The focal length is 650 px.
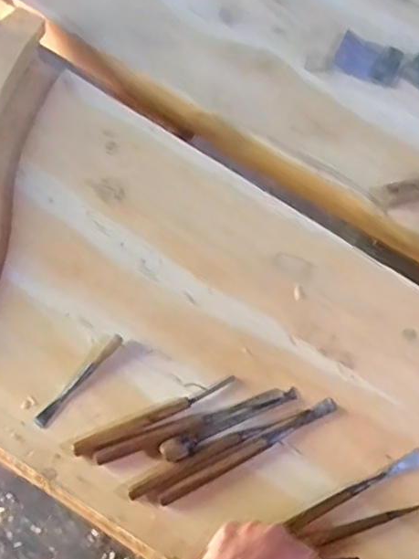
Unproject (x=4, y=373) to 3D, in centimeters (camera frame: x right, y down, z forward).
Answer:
(-28.9, 13.2, 90.5)

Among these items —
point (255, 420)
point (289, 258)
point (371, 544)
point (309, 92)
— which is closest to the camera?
point (371, 544)

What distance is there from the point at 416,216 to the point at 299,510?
45.5cm

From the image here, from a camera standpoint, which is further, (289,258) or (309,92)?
(309,92)

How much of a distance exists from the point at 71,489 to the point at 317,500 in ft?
1.037

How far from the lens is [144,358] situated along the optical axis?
88.6 centimetres

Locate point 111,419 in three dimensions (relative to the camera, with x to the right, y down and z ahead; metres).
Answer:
(-0.131, 0.188, 0.854)

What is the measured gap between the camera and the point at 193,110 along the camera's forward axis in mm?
1130

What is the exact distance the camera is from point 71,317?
3.035ft

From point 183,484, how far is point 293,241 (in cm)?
37.4

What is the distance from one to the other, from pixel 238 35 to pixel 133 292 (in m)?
0.497

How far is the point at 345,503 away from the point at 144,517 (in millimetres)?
252

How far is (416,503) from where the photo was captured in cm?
77.8

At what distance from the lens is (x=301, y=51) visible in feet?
3.697

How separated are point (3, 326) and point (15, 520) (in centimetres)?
67.4

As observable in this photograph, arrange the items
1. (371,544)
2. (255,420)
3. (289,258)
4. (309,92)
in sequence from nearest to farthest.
1. (371,544)
2. (255,420)
3. (289,258)
4. (309,92)

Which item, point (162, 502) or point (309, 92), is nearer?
point (162, 502)

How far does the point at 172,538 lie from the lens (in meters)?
0.779

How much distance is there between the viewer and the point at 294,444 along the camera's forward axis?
2.698 feet

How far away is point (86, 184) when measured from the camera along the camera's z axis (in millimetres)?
1027

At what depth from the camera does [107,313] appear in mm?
926

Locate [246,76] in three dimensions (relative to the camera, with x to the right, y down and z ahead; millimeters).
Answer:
(61, -327, 1114)

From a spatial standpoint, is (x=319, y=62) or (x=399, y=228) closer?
(x=399, y=228)
